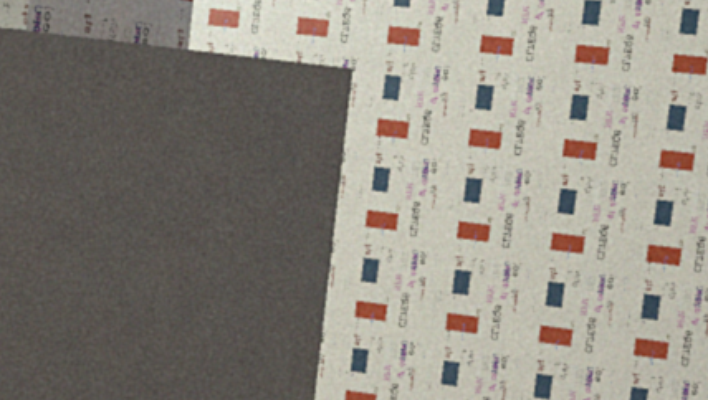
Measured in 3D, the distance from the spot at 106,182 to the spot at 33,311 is 0.090 m.
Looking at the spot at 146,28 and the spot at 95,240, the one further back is the spot at 146,28.
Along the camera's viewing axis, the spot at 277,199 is 1.080 m out.
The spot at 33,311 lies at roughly 1.038 m from the camera.
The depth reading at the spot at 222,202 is 1.069 m.
